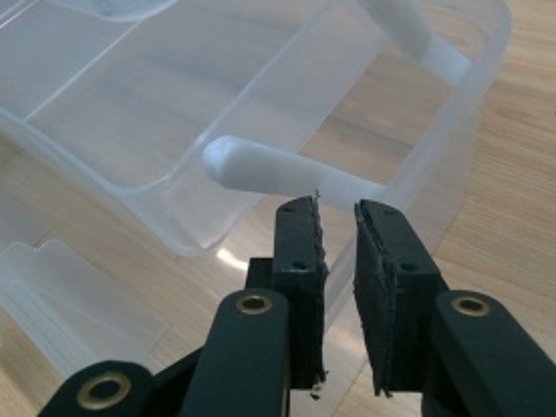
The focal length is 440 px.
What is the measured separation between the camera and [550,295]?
0.188 meters

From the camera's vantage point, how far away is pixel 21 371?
0.775 ft

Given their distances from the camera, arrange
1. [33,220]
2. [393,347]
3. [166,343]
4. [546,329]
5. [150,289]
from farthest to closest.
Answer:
[33,220], [150,289], [166,343], [546,329], [393,347]

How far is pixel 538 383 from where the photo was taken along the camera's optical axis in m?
0.052

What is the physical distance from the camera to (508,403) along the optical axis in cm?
4.9

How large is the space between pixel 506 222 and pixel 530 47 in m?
0.136

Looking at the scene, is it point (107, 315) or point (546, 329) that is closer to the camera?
point (546, 329)

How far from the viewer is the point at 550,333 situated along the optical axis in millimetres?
179

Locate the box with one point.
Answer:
[436,158]

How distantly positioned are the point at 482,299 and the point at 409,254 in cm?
1.4

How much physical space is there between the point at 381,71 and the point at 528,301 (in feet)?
0.575

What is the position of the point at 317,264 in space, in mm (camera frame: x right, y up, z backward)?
(7, -10, -78)

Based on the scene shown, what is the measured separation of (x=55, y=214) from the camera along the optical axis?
0.298m

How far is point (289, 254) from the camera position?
8.1cm

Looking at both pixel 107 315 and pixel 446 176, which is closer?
pixel 446 176

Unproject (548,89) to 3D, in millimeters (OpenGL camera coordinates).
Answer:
(160, 70, -250)

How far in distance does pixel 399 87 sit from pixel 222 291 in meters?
0.171

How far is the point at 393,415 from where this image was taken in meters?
0.178
